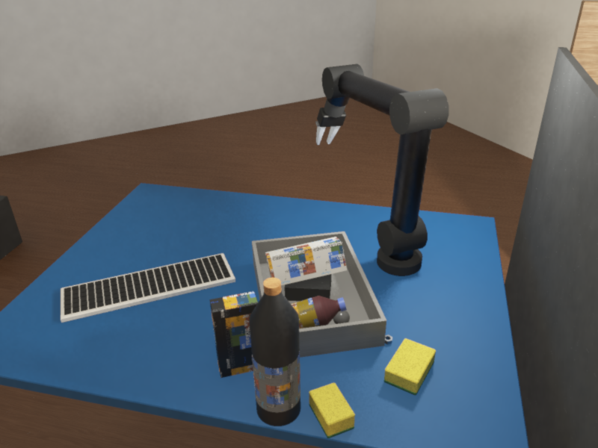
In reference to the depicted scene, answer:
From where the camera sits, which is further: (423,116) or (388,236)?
(388,236)

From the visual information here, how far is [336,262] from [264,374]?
0.437 m

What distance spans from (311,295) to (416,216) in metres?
0.339

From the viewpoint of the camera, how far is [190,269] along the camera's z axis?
57.02 inches

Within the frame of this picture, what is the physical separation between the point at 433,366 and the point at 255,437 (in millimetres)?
935

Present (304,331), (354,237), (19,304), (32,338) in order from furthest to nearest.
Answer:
(354,237) > (19,304) > (32,338) > (304,331)

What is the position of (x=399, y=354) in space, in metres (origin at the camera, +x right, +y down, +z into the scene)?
(0.213, 0.277, 1.132)

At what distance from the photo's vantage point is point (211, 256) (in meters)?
1.497

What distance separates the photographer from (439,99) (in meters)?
1.203

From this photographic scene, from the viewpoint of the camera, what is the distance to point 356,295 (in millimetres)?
1360

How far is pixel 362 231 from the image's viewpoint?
1.629 metres

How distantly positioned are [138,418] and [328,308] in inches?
43.55

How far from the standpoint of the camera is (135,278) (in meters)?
1.412

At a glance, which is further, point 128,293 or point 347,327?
point 128,293

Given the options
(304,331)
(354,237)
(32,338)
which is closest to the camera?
(304,331)

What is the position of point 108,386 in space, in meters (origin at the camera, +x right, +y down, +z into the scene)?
(-0.400, 0.340, 1.118)

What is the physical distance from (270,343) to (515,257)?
41.89 inches

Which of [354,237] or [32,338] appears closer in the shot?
[32,338]

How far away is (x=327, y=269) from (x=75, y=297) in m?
0.642

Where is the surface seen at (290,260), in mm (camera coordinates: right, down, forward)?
(-21, 91, 1314)

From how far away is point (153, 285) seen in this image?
54.56 inches

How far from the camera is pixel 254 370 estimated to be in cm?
98.2

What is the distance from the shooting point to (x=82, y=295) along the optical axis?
4.447 feet
